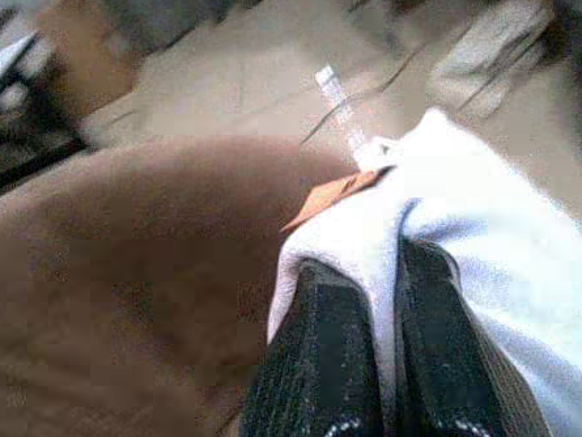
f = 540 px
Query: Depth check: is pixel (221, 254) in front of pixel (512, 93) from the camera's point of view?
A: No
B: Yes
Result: B
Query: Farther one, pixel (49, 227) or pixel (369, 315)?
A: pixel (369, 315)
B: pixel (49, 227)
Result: B
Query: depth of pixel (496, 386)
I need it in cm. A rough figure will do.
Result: 6 centimeters
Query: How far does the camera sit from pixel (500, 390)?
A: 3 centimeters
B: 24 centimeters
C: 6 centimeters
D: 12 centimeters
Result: C
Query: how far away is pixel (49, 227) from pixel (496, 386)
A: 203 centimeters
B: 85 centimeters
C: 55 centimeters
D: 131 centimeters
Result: C
